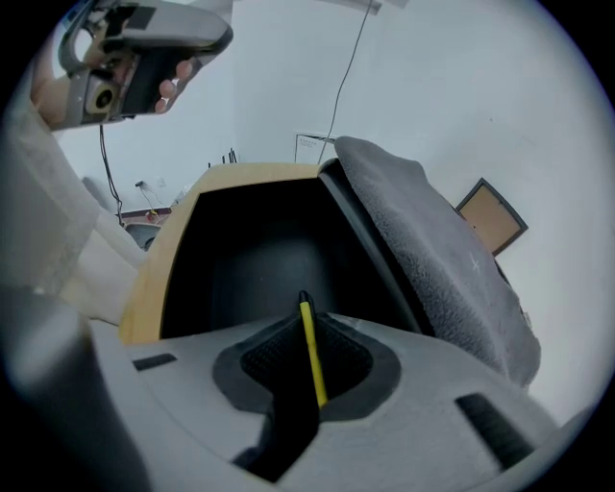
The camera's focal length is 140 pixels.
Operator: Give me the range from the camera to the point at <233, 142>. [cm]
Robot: 75.5 centimeters
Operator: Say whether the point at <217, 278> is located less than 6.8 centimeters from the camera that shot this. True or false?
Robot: False
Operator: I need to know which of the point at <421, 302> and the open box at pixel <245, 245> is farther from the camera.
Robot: The open box at pixel <245, 245>
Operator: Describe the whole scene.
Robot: A wide-angle view looks past a grey gripper, with a slim yellow and black object near its middle, towards an open container with a dark interior. A soft grey cloth hangs over the container's right side, and a hand holds a grey device at the upper left. Behind them is a pale wall with a dark-framed panel and some cables.
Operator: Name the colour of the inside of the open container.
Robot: The inside of the container is black.
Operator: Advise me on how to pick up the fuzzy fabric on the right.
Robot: Pinch a fold and lift gently.
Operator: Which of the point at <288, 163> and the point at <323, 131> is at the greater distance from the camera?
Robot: The point at <323, 131>
